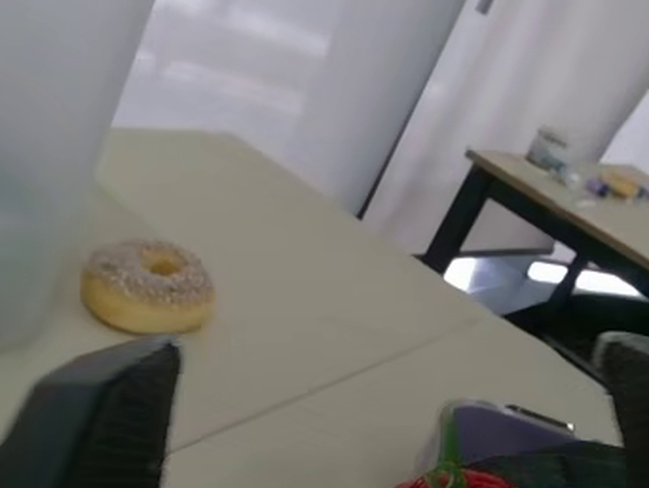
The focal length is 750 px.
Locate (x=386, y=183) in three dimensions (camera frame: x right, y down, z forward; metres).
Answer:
(0.121, -0.117, 1.481)

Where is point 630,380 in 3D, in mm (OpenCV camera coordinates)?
(39, 18, 94)

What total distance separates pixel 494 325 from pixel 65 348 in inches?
16.57

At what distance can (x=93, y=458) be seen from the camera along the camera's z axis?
2.68 inches

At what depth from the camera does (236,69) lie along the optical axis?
1.03 m

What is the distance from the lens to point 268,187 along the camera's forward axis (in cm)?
77.7

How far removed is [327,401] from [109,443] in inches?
15.99

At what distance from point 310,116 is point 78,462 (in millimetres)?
1166

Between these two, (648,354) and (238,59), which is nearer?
(648,354)

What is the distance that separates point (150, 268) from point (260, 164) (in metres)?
0.37

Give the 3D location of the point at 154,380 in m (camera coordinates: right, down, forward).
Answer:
(-0.020, 0.016, 0.088)

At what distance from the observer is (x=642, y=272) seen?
4.117 feet

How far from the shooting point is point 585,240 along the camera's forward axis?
130.6cm

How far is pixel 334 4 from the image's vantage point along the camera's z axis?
112.7cm

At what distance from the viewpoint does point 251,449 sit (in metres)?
0.40

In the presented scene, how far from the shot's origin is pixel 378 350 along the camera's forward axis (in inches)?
21.93

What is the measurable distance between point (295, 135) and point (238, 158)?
402 mm

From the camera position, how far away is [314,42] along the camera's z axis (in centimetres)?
112.7
